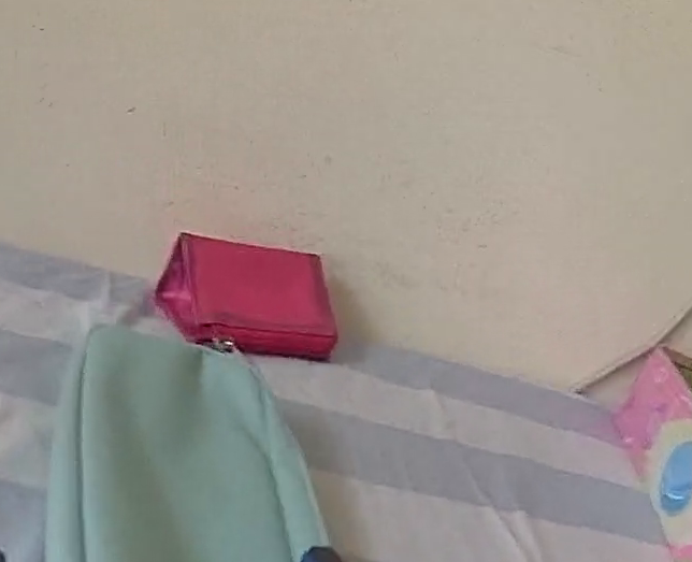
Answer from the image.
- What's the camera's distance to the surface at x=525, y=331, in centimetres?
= 59.3
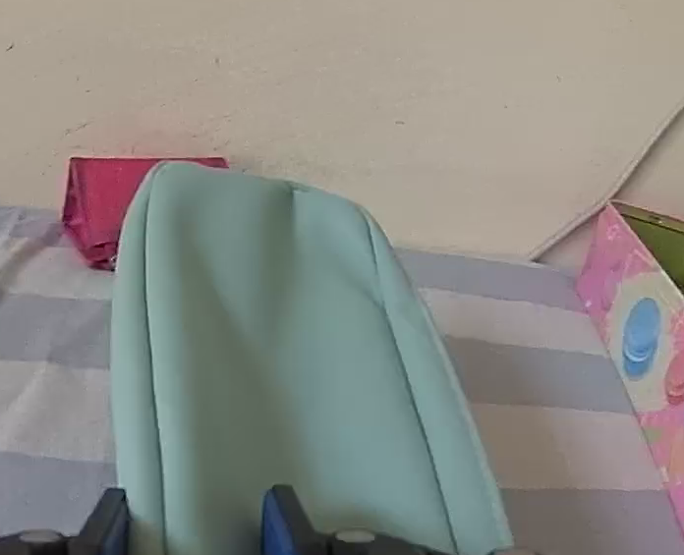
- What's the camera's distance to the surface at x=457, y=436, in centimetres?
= 18.3
